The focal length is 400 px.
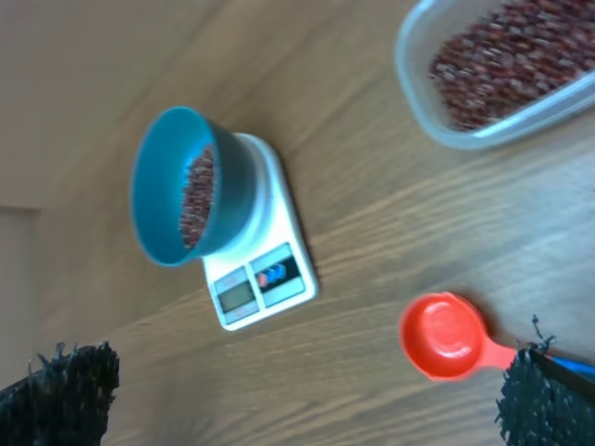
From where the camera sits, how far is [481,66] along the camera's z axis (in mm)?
284

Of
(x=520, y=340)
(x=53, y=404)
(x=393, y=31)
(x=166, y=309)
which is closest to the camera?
(x=53, y=404)

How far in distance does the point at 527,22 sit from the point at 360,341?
0.293 m

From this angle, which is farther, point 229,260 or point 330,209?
point 229,260

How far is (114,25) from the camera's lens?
571 mm

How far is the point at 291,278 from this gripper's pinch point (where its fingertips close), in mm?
326

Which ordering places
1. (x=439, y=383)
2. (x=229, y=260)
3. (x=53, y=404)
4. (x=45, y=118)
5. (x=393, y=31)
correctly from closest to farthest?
(x=53, y=404) < (x=439, y=383) < (x=393, y=31) < (x=229, y=260) < (x=45, y=118)

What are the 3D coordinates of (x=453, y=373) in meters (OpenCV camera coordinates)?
(0.117, 0.114, 0.298)

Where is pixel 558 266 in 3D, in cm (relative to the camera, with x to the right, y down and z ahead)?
(18.4, 3.1, 27.4)

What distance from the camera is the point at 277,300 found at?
43.5cm

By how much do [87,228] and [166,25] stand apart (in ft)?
1.456

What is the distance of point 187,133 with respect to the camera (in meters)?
0.465

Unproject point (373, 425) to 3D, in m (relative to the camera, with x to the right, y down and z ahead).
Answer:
(0.070, 0.186, 0.365)

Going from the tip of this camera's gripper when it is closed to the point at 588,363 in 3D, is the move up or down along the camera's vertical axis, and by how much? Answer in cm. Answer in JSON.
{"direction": "down", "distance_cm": 6.0}

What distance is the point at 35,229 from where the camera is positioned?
1.030m

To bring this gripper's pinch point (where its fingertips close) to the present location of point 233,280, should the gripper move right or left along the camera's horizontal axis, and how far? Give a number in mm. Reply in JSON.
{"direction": "left", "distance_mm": 78}

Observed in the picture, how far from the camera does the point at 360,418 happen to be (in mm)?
375

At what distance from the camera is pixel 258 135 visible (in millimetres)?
493

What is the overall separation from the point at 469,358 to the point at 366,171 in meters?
0.187

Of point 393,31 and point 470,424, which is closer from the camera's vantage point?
point 470,424

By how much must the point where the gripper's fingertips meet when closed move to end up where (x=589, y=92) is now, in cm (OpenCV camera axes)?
(15.6, -10.6, 11.6)

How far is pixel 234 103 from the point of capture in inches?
20.83

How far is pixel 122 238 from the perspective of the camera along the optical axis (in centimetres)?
71.7

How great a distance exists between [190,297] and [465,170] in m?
0.407

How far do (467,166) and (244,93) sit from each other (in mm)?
308

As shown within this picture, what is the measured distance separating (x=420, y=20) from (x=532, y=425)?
0.886 feet

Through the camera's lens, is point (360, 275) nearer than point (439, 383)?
No
